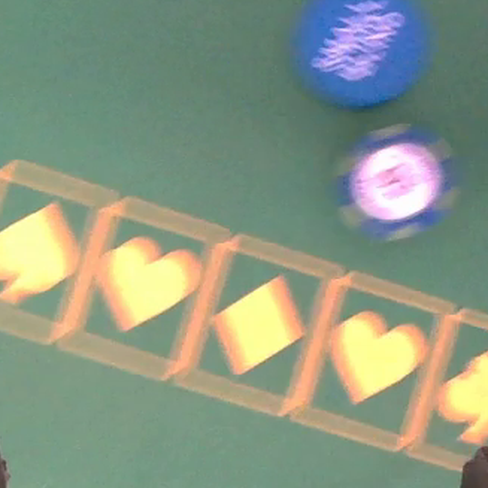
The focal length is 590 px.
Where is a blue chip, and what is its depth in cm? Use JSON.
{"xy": [364, 29], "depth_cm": 21.9}
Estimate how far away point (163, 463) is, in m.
0.219
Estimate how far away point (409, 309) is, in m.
0.222
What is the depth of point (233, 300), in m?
0.221
